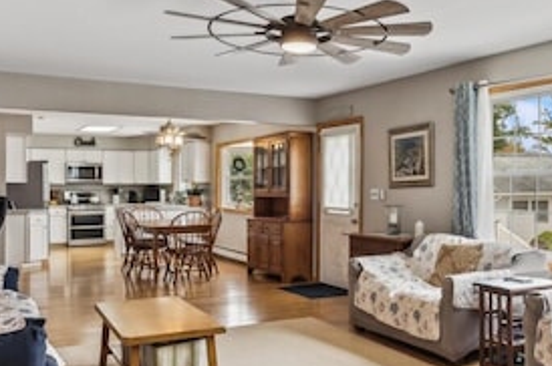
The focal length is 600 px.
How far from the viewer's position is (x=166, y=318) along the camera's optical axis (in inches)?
149

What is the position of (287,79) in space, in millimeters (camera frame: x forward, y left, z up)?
(6742, -148, 1150)

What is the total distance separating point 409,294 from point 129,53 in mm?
3248

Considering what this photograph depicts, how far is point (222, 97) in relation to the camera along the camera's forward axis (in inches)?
293

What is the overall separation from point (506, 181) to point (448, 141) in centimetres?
78

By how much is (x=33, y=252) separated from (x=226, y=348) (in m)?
6.48

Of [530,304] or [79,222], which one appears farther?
[79,222]

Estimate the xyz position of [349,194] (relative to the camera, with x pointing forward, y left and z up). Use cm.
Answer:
(764, -96, -15)

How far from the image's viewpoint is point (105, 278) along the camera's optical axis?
8.65 m

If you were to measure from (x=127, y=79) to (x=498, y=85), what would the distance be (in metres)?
3.97

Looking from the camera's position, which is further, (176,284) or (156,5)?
(176,284)

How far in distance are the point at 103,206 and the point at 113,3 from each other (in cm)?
974

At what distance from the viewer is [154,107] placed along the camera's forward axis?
23.2ft

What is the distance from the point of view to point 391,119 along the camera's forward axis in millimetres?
6674

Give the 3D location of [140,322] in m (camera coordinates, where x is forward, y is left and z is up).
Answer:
(3.71, 0.80, -0.84)

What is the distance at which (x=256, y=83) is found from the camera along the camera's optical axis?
6997mm

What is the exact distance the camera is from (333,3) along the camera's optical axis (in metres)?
3.95

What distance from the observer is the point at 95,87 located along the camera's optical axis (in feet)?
22.6

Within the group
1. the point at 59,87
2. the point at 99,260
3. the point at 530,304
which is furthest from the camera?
the point at 99,260

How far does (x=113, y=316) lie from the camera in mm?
3904

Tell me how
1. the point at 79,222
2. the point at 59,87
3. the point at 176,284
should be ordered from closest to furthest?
1. the point at 59,87
2. the point at 176,284
3. the point at 79,222

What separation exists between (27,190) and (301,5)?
27.8ft

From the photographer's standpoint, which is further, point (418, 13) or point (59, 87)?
point (59, 87)
